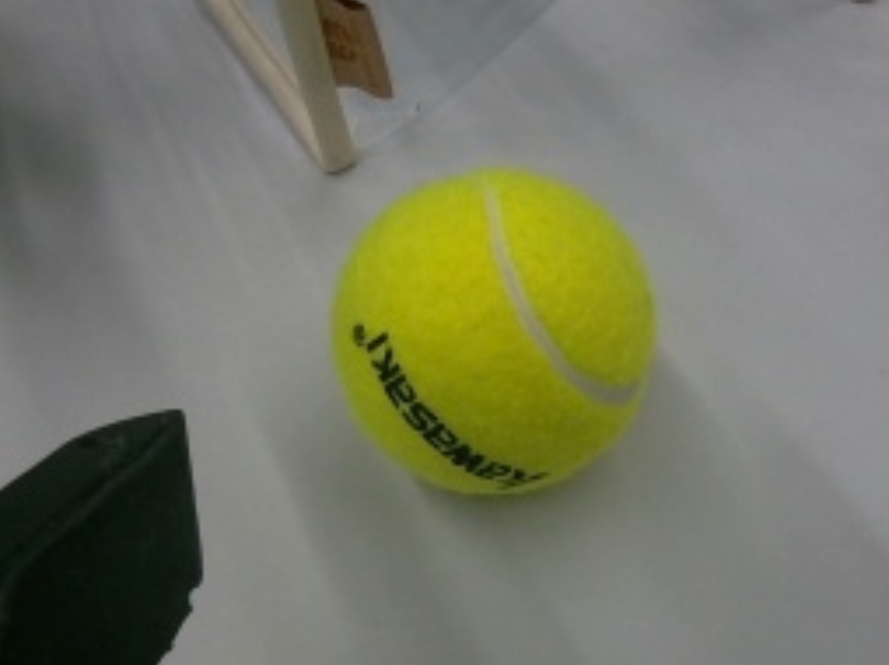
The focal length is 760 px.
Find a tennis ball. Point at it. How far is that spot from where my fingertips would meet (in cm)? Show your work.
Where the fingertips would meet: pixel (559, 435), depth ~ 11.2 cm
Tennis ball: pixel (491, 316), depth ~ 12.9 cm
Forward = object depth - fingertip depth = 12.9 - 11.2 = 1.7 cm
Right of the fingertips ~ -1.0 cm
Down from the fingertips ~ -1.9 cm
Distance = sqrt(forward**2 + right**2 + down**2) = sqrt(1.7**2 + (-1.0)**2 + (-1.9)**2) = 2.7 cm
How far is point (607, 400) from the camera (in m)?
0.140
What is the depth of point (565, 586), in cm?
16.7
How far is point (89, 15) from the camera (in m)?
0.281
